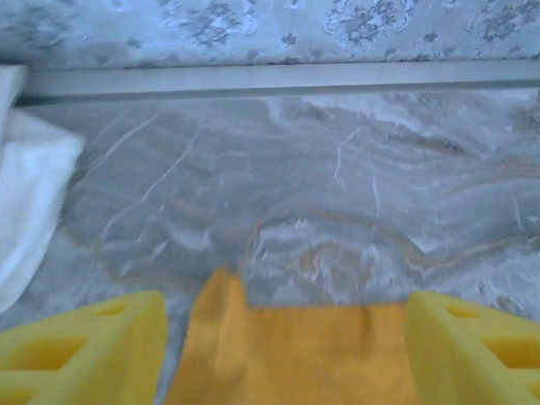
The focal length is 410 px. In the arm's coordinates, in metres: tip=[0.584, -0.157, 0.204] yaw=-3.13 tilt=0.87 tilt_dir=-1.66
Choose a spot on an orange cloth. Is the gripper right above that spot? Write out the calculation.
Orange cloth: pixel (285, 358)
Spot straight below the gripper: (253, 331)
Offset right in the image ≈ 0.019 m
Offset up in the image ≈ -0.014 m
Image right, in the arm's axes = (cos(yaw), sin(yaw)) = (cos(-3.13), sin(-3.13)) = (-1.000, -0.012)
Image up, in the arm's axes = (-sin(yaw), cos(yaw)) = (0.012, -1.000)
Move = offset right · image right + offset up · image up = 0.019 · (-1.000, -0.012) + (-0.014) · (0.012, -1.000) = (-0.019, 0.014) m
Goal = tip + move = (0.584, -0.157) + (-0.019, 0.014) = (0.565, -0.143) m
Distance to move = √((-0.019)² + 0.014²) = 0.024 m
Lined up (within 0.02 m)? 0.024 ≥ 0.02, so no
